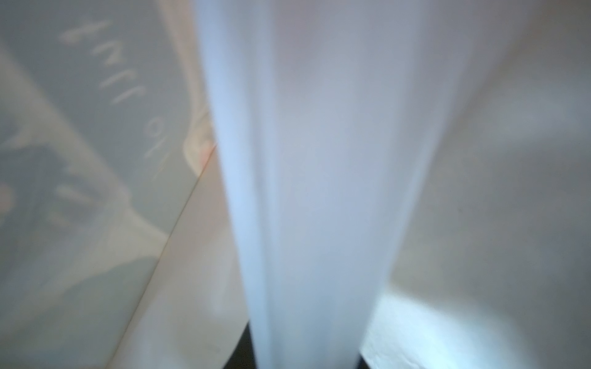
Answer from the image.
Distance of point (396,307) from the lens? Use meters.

About 0.078 meters.

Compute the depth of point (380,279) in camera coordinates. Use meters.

About 0.107 meters.

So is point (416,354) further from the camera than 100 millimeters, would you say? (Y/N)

N.

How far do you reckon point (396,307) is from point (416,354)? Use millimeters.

About 14 millimeters.

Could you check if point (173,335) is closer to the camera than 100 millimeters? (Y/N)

Y.

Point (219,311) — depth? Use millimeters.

About 167 millimeters.

